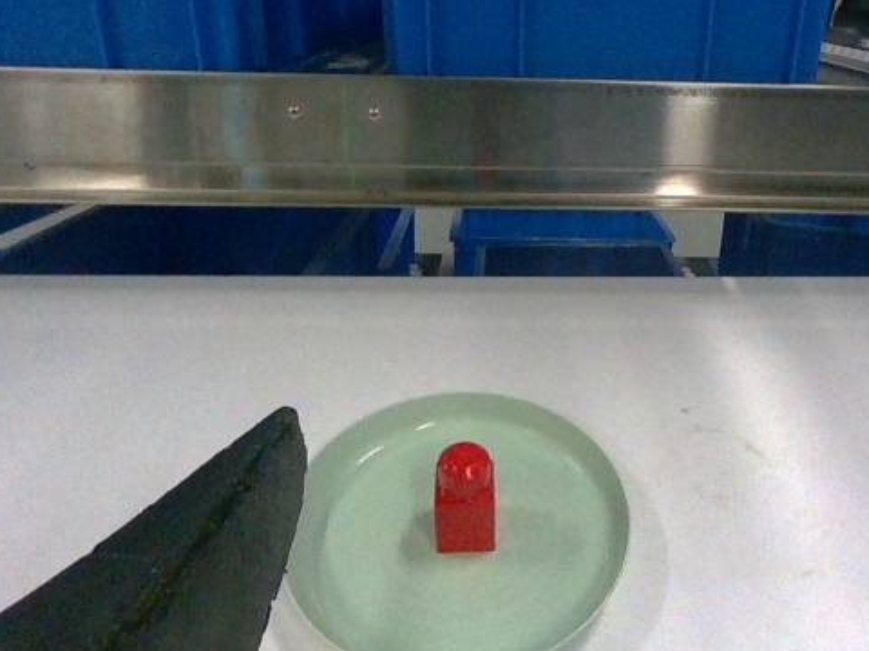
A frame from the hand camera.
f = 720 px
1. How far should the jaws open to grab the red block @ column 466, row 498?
My estimate is 3.0 cm.
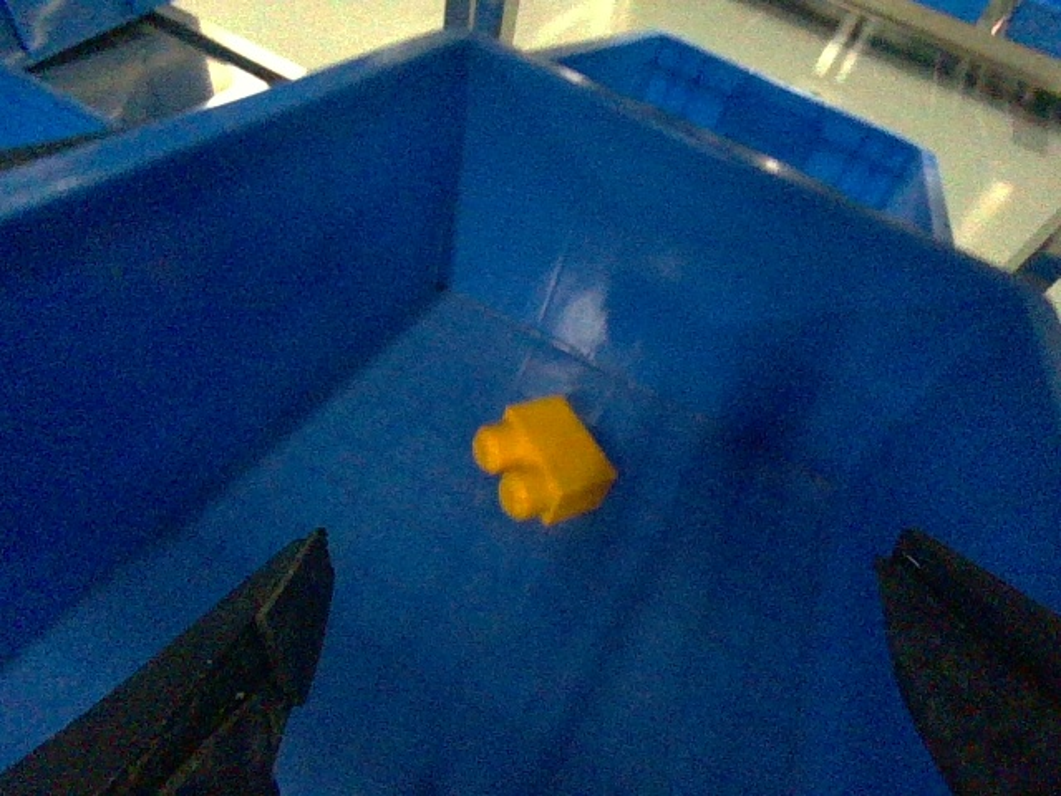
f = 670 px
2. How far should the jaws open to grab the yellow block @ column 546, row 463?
My estimate is 5.8 cm.
